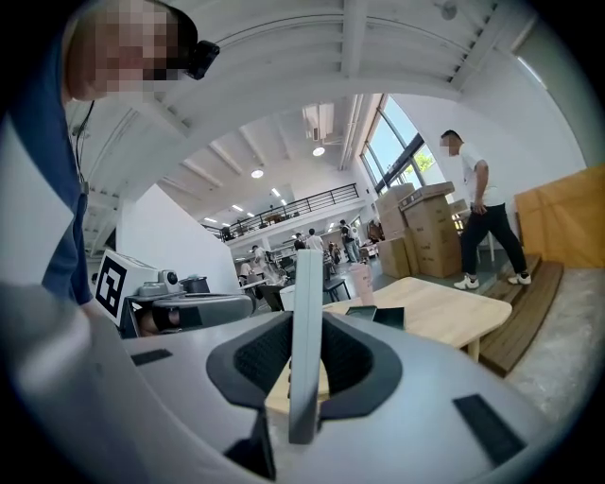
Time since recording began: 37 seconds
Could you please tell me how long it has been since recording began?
37 seconds
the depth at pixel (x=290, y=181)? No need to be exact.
around 6.1 m
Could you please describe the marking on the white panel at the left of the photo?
It has a black square marker with a white pattern inside it.
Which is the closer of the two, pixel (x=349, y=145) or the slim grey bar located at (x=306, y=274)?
the slim grey bar located at (x=306, y=274)
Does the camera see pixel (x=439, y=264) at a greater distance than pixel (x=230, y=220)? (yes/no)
no
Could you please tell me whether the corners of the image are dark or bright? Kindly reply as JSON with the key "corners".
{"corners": "dark"}
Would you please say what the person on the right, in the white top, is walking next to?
Stacked cardboard boxes
